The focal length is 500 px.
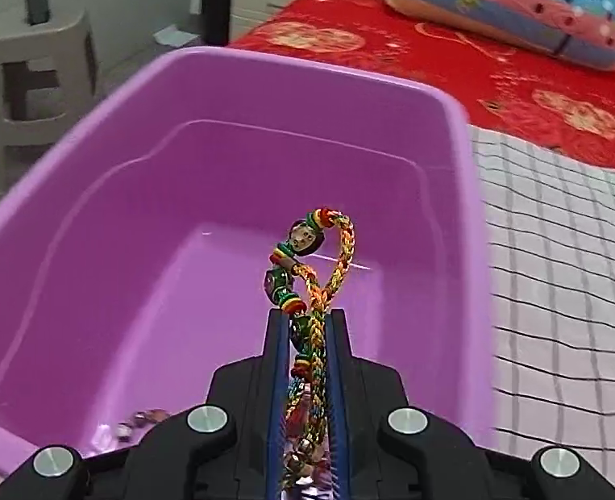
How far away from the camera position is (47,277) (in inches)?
10.55

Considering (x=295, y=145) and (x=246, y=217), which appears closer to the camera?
(x=295, y=145)

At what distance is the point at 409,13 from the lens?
3.580 ft

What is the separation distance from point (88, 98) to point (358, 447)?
4.403 feet

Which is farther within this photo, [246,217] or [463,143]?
[246,217]

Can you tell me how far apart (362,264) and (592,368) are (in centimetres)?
25.6

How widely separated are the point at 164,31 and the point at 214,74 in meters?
2.010

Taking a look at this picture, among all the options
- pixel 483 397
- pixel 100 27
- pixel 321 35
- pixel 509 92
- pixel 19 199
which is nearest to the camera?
pixel 483 397

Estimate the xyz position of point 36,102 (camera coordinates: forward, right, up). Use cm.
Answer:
(132.0, -84.4, 44.0)

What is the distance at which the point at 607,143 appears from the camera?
77.3cm

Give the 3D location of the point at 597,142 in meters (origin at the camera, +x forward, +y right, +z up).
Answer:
(0.772, 0.529, 0.183)

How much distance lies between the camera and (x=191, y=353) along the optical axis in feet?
1.282

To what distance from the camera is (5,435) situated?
0.146 meters

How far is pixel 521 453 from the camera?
351 millimetres

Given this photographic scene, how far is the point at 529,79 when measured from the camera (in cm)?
94.5

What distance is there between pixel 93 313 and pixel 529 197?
532 mm

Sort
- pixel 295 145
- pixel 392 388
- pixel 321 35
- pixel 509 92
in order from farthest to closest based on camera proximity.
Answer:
1. pixel 321 35
2. pixel 509 92
3. pixel 295 145
4. pixel 392 388

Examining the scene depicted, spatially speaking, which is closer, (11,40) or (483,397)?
(483,397)

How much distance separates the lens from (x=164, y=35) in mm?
2093

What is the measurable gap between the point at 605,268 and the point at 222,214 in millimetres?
453

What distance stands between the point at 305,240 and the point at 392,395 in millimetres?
58

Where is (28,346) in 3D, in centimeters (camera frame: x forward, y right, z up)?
(25.3, -16.2, -6.0)

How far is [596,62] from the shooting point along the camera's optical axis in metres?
1.012
